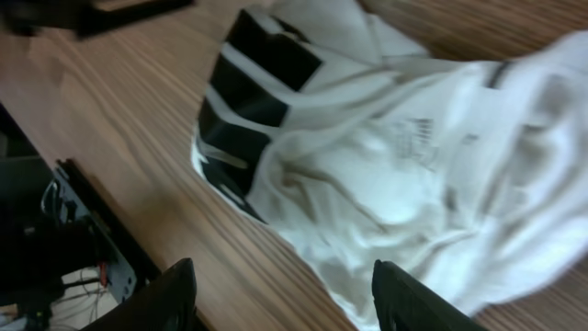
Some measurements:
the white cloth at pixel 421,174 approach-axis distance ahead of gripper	2.5 in
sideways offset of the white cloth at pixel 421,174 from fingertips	2.6 in right
